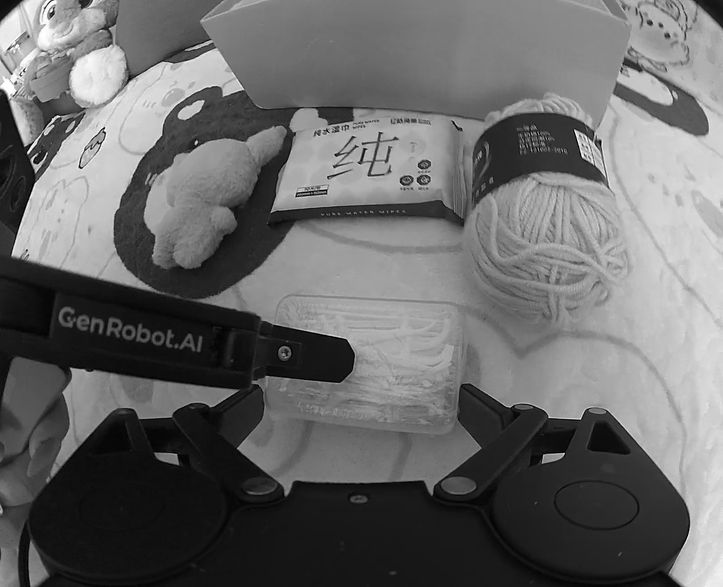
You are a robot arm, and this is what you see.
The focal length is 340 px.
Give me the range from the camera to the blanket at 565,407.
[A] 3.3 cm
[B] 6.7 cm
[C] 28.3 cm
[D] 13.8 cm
[D] 13.8 cm
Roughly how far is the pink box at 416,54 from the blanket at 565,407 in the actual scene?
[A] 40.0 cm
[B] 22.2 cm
[B] 22.2 cm
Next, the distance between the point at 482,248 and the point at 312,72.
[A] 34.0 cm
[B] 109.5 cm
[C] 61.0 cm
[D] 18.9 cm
[D] 18.9 cm
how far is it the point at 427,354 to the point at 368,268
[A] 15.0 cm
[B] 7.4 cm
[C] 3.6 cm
[B] 7.4 cm
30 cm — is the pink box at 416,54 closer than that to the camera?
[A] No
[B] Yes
[B] Yes
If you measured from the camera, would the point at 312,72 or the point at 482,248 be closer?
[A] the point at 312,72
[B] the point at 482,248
[B] the point at 482,248
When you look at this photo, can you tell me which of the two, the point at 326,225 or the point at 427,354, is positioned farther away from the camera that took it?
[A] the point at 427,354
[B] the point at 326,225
[B] the point at 326,225
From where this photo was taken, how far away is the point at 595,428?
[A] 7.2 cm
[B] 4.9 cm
[A] 7.2 cm
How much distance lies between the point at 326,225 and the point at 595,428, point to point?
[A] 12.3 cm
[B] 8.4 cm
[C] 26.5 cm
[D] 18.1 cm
[D] 18.1 cm
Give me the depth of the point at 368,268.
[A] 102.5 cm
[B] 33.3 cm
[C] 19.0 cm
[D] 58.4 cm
[C] 19.0 cm
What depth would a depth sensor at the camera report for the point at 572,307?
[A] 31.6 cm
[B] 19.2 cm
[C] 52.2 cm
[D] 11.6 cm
[D] 11.6 cm
